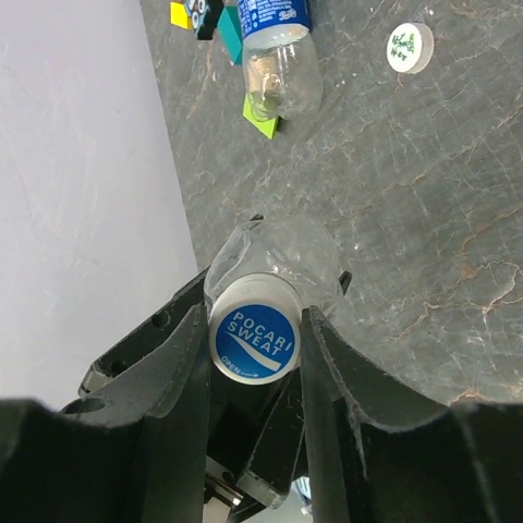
Input: From where this photo was taken, how far away is the white cap? A rough figure will do. Write numbers in words.
Output: Fourteen centimetres.
